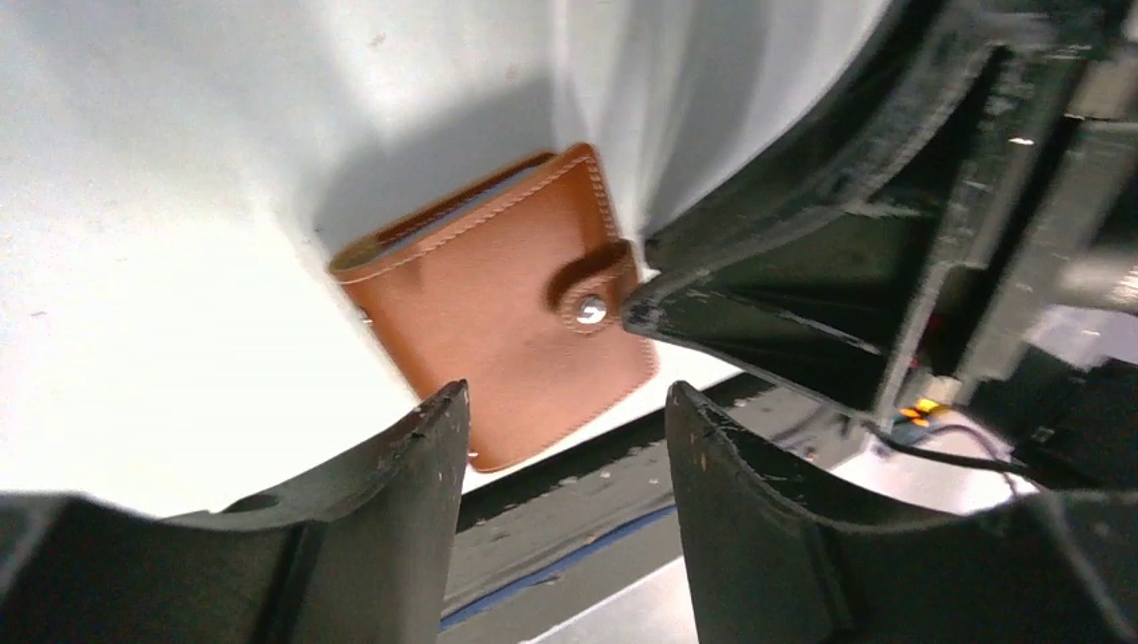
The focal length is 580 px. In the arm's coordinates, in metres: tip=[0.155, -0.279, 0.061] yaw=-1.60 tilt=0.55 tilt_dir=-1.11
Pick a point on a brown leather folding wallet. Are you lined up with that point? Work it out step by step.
Brown leather folding wallet: at (491, 281)
Spot straight below the gripper: (504, 316)
Error right in the image ≈ -0.002 m
Error up in the image ≈ 0.014 m
Image right, in the arm's axes = (cos(yaw), sin(yaw)) = (cos(-1.60), sin(-1.60)) = (-0.029, -1.000)
Image up, in the arm's axes = (-sin(yaw), cos(yaw)) = (1.000, -0.029)
Move = error right · image right + error up · image up = -0.002 · (-0.029, -1.000) + 0.014 · (1.000, -0.029) = (0.014, 0.002) m
New position = tip + move = (0.155, -0.279) + (0.014, 0.002) = (0.169, -0.277) m
Distance to move = √(0.014² + 0.002²) = 0.014 m
Lined up (within 0.02 m)? 0.014 < 0.02, so yes
